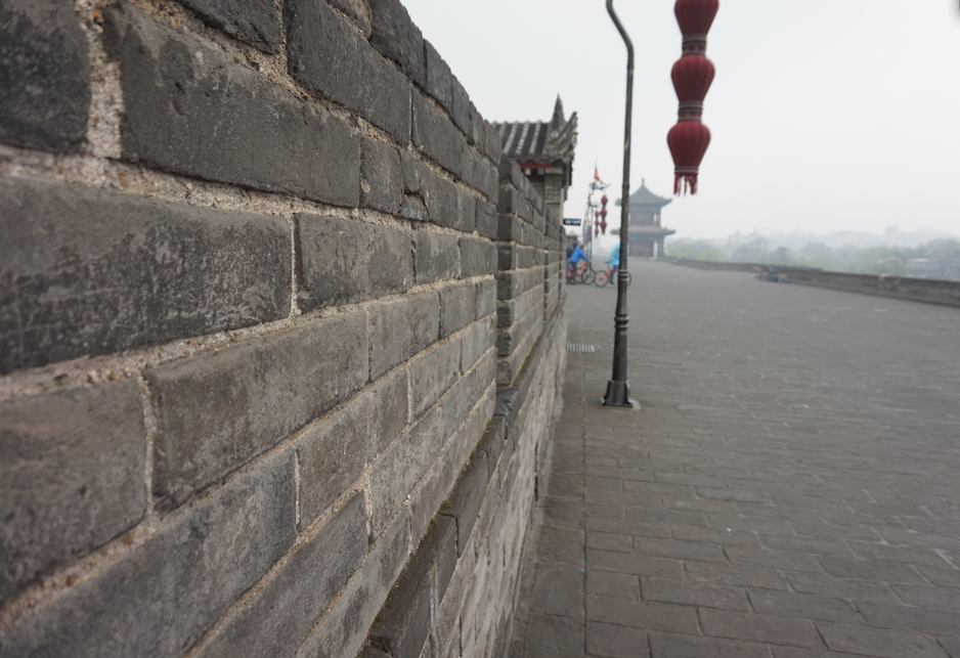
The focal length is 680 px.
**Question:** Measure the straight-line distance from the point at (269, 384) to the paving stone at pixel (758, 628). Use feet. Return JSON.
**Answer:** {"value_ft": 7.2}

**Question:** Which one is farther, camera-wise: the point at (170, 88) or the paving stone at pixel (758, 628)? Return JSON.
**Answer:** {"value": "paving stone at pixel (758, 628)"}

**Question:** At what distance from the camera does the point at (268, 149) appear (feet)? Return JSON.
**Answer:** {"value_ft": 4.0}

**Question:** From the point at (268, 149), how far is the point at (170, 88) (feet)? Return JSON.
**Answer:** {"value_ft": 0.6}

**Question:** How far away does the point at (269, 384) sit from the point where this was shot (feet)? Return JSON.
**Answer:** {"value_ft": 4.0}

